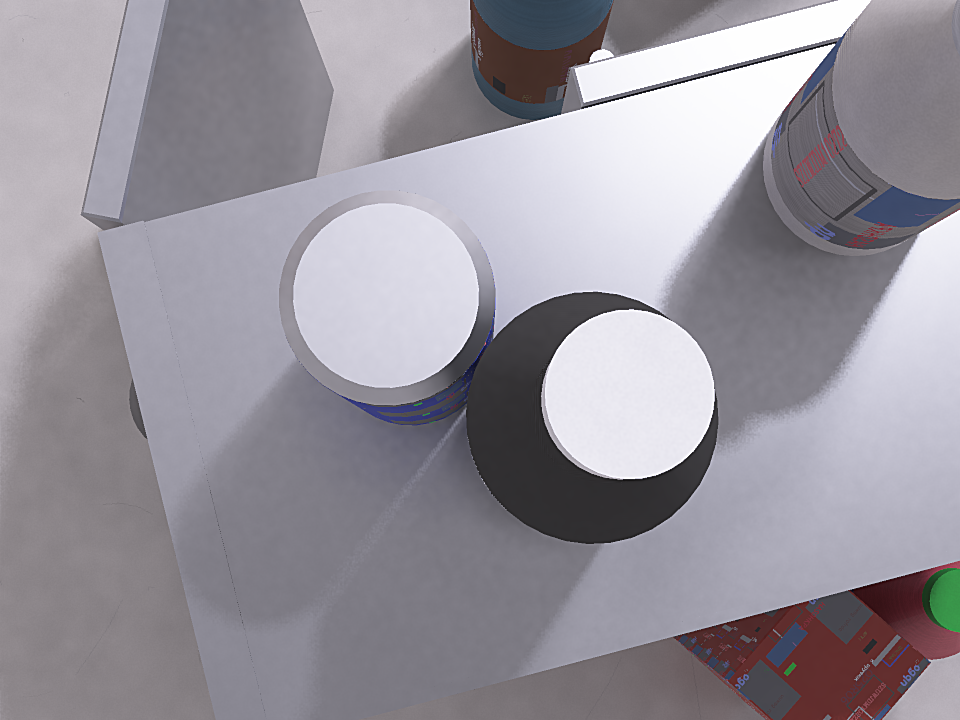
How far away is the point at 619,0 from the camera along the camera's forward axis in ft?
3.068

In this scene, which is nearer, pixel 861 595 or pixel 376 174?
pixel 376 174

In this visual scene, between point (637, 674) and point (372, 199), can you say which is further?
point (637, 674)

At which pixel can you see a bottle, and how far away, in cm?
(596, 414), 26.9 cm

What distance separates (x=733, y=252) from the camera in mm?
504

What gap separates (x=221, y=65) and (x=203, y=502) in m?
0.200

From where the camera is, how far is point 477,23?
80.3 cm

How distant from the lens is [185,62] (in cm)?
55.0

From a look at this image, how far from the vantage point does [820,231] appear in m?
0.482

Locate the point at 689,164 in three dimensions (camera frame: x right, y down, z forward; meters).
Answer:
(0.070, -0.065, 0.506)

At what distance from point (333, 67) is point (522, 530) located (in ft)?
1.658

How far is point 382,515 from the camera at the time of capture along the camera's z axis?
0.497 meters

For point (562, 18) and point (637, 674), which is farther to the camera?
point (637, 674)

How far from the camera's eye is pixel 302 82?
31.85 inches

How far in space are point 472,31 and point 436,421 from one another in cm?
40.0

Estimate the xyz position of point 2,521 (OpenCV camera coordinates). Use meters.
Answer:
(-0.285, 0.097, 0.910)

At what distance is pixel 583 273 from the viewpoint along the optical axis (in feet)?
1.652

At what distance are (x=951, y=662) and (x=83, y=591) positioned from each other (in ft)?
1.697
